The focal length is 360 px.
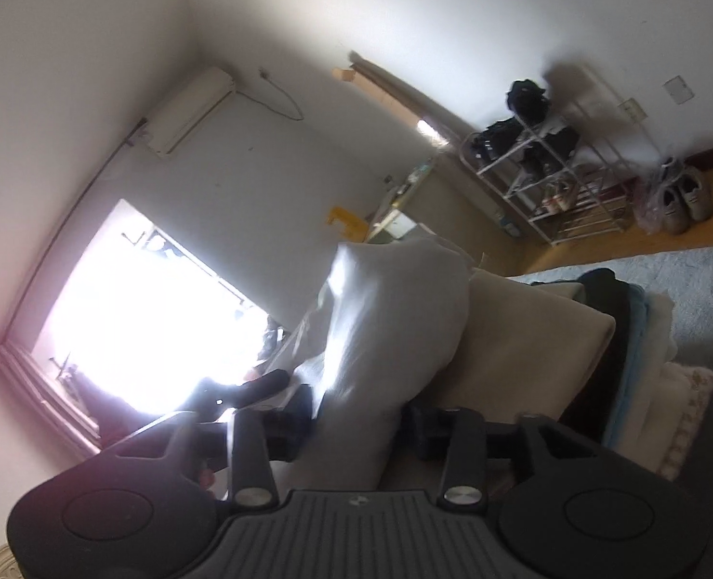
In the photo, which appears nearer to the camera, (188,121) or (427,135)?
(427,135)

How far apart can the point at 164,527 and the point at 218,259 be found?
238.4 centimetres

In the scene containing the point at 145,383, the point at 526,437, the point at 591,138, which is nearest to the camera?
the point at 526,437

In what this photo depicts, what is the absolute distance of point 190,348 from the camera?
284.8 cm

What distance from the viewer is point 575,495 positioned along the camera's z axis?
0.05 metres

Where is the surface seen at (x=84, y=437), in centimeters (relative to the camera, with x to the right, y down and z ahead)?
(-192.3, 100.6, 182.6)

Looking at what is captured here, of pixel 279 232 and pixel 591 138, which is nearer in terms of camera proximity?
pixel 591 138

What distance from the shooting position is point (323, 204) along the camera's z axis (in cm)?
232.6

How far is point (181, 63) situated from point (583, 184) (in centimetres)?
268.0

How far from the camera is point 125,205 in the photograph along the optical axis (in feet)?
7.39

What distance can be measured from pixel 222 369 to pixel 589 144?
2.98 meters

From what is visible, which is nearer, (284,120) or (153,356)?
(284,120)

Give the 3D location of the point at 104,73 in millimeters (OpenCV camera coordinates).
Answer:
(-1556, -1368, 1506)

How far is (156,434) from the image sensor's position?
0.07m

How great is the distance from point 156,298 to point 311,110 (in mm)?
2016

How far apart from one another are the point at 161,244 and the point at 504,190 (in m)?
2.62

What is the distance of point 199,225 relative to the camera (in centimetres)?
224.0

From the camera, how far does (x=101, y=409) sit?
2.12 m

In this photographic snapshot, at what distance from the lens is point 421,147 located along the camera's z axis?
5.874 ft

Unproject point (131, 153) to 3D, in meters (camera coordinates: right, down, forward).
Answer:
(-1.688, -1.050, 2.185)

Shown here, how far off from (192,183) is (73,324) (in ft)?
5.50

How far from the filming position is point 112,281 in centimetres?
254.3

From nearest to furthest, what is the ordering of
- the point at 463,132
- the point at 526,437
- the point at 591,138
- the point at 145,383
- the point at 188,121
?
the point at 526,437 < the point at 591,138 < the point at 463,132 < the point at 188,121 < the point at 145,383
